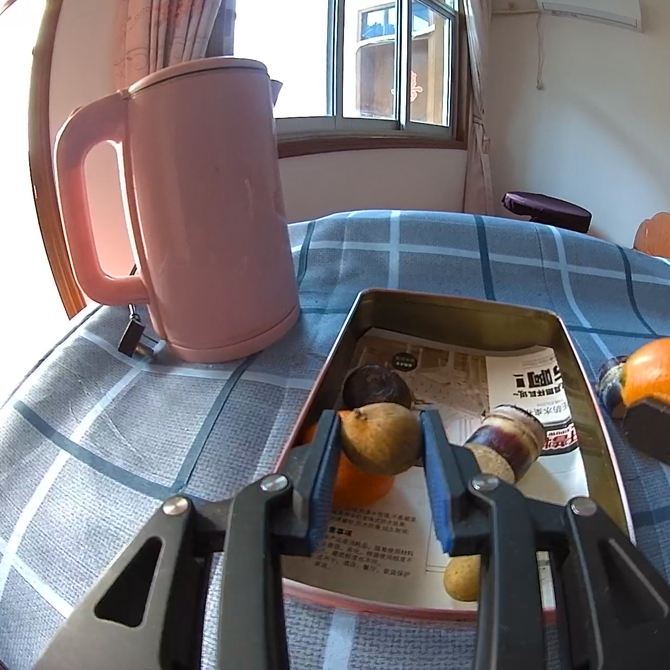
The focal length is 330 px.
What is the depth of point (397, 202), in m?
1.644
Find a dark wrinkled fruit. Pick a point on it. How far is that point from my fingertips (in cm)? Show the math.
Where the fingertips would meet: at (379, 423), depth ~ 13.1 cm
Dark wrinkled fruit: at (377, 387), depth ~ 18.8 cm
Forward = object depth - fingertip depth = 18.8 - 13.1 = 5.7 cm
Right of the fingertips ~ -0.2 cm
Down from the fingertips ~ -0.6 cm
Distance = sqrt(forward**2 + right**2 + down**2) = sqrt(5.7**2 + (-0.2)**2 + (-0.6)**2) = 5.7 cm
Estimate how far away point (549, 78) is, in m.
1.625
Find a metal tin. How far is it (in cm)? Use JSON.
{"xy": [578, 367], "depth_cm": 17.3}
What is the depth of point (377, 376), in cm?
19.4
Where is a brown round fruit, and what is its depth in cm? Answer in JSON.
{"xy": [379, 437], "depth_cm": 10.4}
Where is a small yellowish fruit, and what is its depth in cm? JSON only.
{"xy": [463, 578], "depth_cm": 10.2}
